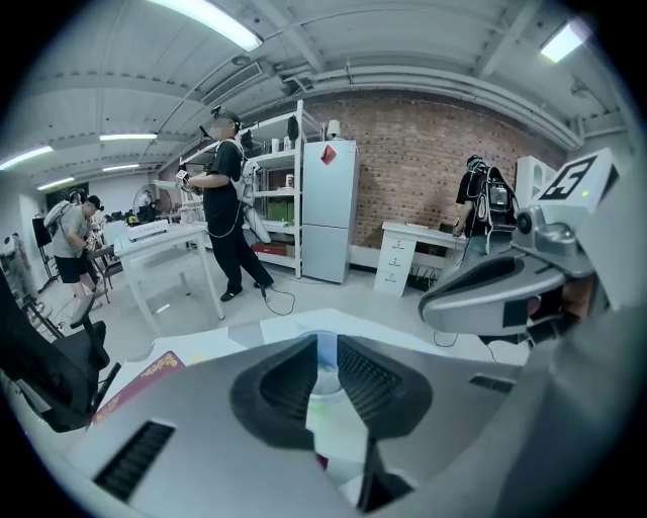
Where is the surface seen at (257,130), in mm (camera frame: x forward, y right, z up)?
(1428, -798, 1585)

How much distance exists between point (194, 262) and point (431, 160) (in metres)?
2.55

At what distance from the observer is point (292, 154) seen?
134.7 cm

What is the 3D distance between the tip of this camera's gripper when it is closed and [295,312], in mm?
1307

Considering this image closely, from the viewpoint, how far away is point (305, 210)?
5.145 ft

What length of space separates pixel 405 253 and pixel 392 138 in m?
1.42

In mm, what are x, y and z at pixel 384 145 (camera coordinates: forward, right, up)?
(1533, 751, 1416)

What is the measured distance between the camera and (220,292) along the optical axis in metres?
1.48

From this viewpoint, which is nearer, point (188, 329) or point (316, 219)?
point (188, 329)

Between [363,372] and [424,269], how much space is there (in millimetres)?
2149

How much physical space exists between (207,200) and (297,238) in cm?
95.5

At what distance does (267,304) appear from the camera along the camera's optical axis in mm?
1394

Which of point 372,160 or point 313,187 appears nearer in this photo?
point 313,187

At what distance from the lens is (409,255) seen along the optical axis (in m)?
1.42

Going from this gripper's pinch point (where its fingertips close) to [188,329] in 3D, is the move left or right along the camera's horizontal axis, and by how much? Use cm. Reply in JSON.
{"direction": "left", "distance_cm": 113.7}

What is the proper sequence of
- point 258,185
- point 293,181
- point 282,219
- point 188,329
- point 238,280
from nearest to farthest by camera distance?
point 188,329, point 238,280, point 293,181, point 282,219, point 258,185

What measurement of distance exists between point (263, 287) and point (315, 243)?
2.382 feet

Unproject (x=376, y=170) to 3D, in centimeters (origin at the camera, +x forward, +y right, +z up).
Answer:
(168.9, 66.6, 112.9)

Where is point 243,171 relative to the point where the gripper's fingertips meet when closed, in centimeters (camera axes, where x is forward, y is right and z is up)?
(93.2, -65.1, 77.1)

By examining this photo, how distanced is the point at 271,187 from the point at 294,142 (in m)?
1.06

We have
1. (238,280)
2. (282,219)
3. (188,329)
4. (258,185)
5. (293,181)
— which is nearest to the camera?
(188,329)

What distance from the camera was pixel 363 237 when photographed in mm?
2066

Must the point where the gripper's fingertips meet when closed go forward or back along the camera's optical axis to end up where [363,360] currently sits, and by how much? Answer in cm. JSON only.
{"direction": "back", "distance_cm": 3.1}

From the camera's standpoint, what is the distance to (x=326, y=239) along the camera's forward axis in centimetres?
160.7

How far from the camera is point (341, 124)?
1.60 m

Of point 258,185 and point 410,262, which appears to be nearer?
point 410,262

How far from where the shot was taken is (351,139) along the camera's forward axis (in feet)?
5.39
